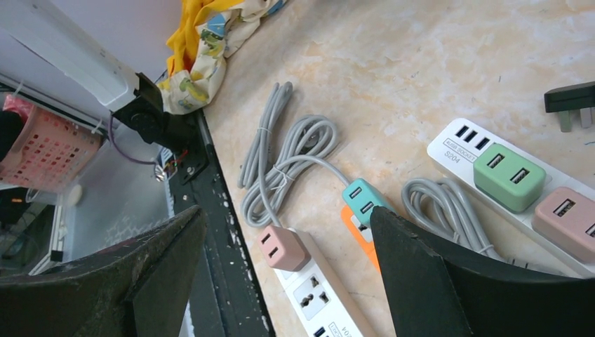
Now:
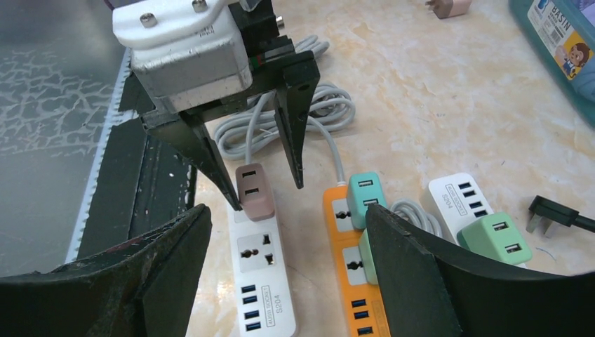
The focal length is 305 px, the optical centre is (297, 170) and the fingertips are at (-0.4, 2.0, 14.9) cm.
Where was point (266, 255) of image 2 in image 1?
[320, 295]
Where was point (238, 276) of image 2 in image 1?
[307, 325]
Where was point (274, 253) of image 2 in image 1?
[325, 290]
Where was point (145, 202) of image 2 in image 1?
[224, 295]
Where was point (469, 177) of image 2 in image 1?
[462, 120]
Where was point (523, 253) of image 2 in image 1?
[532, 175]
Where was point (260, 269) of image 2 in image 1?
[321, 310]
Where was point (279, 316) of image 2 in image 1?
out of view
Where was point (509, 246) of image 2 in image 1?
[515, 176]
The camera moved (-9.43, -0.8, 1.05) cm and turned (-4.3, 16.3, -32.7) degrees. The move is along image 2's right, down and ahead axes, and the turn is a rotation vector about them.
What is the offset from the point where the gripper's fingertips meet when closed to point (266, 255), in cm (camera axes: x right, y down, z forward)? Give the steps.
In image 1: (320, 295)
Lens distortion: small
With the camera's turn undone = (320, 295) rotated by (4.3, -16.3, 32.7) degrees = (170, 243)
Parallax in x = 170 − 266 = -96 px
Pixels from centre = 170 − 297 = -127 px
Depth = (focal length × move right − pixels from centre × move ahead) / parallax = (305 × (-9.43) − (-127) × 1.05) / (-96) = (-2876.15 − (-133.35)) / (-96) = -2742.8 / (-96) = 28.6 cm
Right of the camera = (x − centre x) × depth / focal length = (266 − 297) × 28.6 / 305 = -2.9 cm
Down from the camera = (y − centre y) × depth / focal length = (255 − 170) × 28.6 / 305 = 8.0 cm
From the fingertips = (right, down, depth) − fingertips = (-2.9, 8.0, 28.6) − (-0.4, 2.0, 14.9) = (-2.5, 6.0, 13.7) cm
Between the fingers? no
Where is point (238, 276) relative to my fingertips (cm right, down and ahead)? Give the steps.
In image 1: (307, 325)
Lens distortion: small
With the camera's turn undone = (307, 325) rotated by (4.3, -16.3, 32.7) degrees = (141, 264)
Parallax in x = 141 − 238 = -97 px
Pixels from centre = 141 − 297 = -156 px
Depth = (focal length × move right − pixels from centre × move ahead) / parallax = (305 × (-9.43) − (-156) × 1.05) / (-97) = (-2876.15 − (-163.8)) / (-97) = -2712.35 / (-97) = 28.0 cm
Right of the camera = (x − centre x) × depth / focal length = (238 − 297) × 28.0 / 305 = -5.4 cm
Down from the camera = (y − centre y) × depth / focal length = (276 − 170) × 28.0 / 305 = 9.7 cm
From the fingertips = (right, down, depth) − fingertips = (-5.4, 9.7, 28.0) − (-0.4, 2.0, 14.9) = (-5.0, 7.7, 13.1) cm
Between the fingers? no
